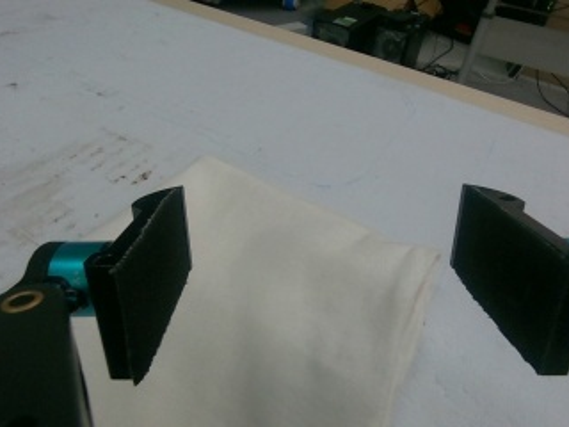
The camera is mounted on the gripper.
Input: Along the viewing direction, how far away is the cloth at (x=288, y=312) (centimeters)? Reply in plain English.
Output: Roughly 18.7 centimeters from the viewpoint.
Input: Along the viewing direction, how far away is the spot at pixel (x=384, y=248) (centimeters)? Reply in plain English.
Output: Roughly 22.3 centimeters from the viewpoint.
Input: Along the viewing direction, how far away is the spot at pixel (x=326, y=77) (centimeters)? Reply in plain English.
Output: Roughly 38.5 centimeters from the viewpoint.
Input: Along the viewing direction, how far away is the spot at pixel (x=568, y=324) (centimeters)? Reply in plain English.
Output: Roughly 7.1 centimeters from the viewpoint.
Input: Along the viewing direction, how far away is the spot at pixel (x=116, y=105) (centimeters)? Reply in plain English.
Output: Roughly 31.5 centimeters from the viewpoint.
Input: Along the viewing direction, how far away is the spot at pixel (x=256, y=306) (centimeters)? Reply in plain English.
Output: Roughly 18.7 centimeters from the viewpoint.
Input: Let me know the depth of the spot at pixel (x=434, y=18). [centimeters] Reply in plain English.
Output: The camera is 220.1 centimeters from the spot at pixel (x=434, y=18).
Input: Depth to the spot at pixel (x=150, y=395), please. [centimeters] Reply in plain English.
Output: The spot at pixel (x=150, y=395) sits about 15.3 centimeters away.
